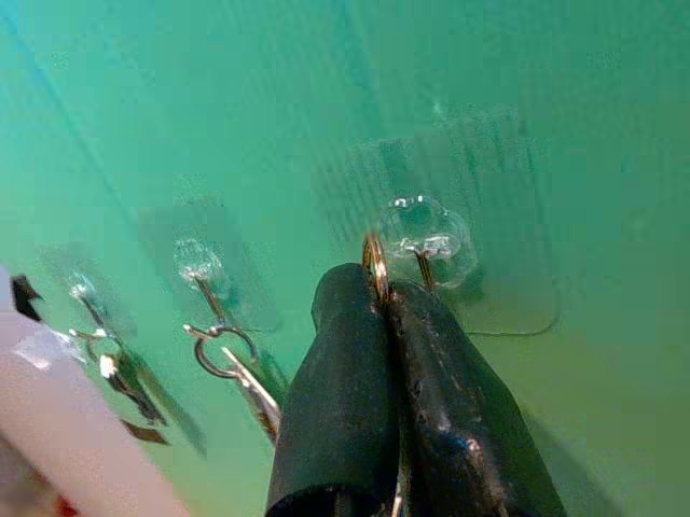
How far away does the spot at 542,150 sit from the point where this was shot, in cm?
8.5 cm from the camera.

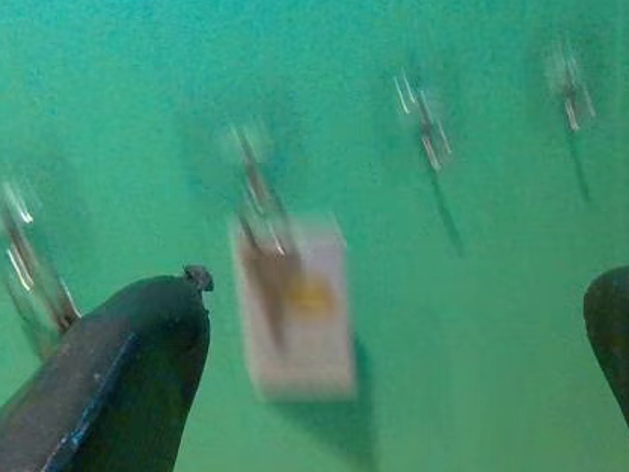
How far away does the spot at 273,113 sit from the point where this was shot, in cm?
27.8 cm from the camera.

